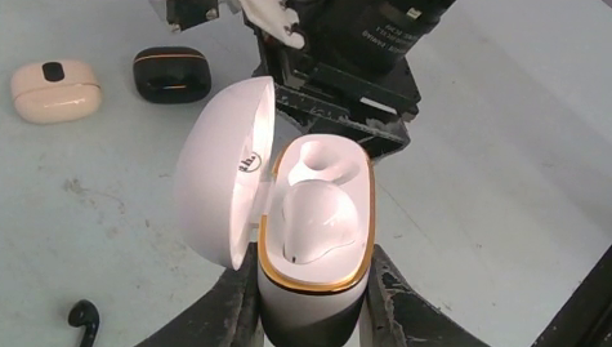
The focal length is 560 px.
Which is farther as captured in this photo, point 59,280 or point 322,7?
point 59,280

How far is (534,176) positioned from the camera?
45.4 centimetres

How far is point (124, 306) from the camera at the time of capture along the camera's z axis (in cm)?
31.7

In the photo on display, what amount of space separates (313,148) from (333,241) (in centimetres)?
3.4

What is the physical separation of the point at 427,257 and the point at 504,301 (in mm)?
62

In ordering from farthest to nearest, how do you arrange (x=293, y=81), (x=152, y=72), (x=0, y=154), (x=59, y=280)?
(x=152, y=72), (x=0, y=154), (x=59, y=280), (x=293, y=81)

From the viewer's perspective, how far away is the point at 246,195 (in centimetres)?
10.6

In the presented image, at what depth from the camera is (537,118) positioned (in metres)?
0.495

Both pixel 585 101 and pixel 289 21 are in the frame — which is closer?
pixel 289 21

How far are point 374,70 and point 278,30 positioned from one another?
5.8 centimetres

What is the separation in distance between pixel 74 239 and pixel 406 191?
0.750ft

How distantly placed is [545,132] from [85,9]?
398 mm

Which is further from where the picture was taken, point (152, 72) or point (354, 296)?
point (152, 72)

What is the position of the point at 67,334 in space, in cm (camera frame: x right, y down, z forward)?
(-12.9, 8.7, 30.2)

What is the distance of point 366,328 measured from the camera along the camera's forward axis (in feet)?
0.410

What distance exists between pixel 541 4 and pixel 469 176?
0.282 m

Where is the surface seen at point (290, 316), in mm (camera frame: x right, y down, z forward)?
(-3, 28, 107)

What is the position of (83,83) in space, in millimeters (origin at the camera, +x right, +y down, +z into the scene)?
(-146, -59, 370)

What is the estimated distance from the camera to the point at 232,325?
9.1cm

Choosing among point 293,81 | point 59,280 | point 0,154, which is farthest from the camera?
point 0,154

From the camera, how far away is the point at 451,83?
493mm

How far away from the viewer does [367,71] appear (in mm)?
299

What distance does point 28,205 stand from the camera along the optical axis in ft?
1.108
